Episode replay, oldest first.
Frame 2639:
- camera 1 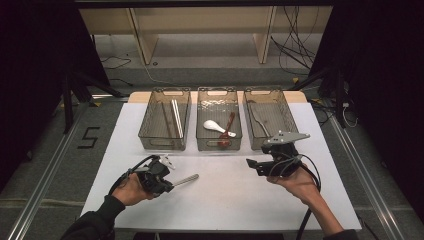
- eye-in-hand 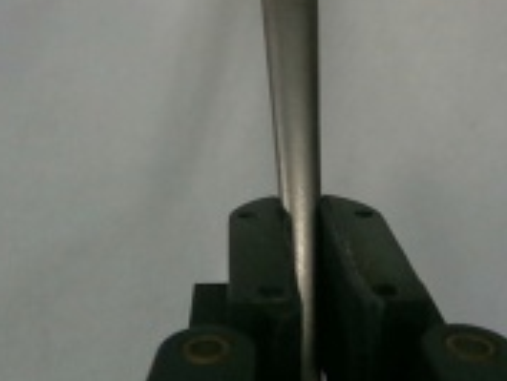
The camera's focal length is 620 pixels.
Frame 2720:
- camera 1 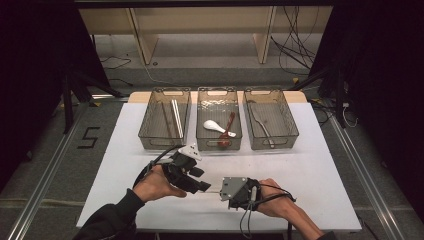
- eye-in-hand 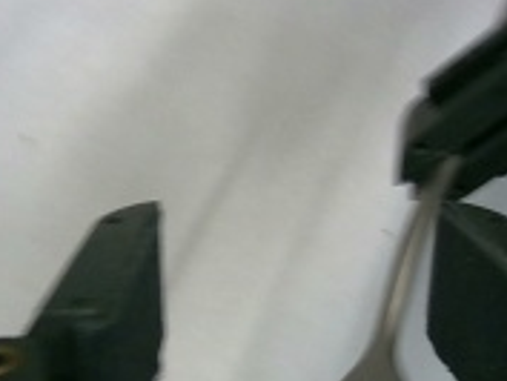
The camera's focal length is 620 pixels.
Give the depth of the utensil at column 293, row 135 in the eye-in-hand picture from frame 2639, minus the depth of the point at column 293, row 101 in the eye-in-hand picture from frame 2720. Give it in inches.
-5.8 inches

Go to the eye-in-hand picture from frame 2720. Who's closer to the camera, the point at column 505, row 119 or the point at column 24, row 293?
the point at column 505, row 119

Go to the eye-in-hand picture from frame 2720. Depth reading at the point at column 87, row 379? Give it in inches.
about 2.6 inches

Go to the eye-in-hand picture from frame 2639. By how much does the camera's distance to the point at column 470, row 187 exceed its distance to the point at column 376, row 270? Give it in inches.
about 2.7 inches

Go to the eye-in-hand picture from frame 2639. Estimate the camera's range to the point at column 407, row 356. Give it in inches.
about 2.7 inches

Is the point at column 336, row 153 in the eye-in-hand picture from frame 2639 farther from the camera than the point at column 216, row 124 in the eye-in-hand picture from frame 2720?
no

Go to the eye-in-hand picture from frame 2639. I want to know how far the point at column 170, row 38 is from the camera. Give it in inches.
about 5.6 inches

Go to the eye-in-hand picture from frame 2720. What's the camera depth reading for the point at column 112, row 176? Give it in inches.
about 8.6 inches

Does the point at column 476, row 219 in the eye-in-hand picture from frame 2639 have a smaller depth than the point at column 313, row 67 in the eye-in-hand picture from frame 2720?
yes

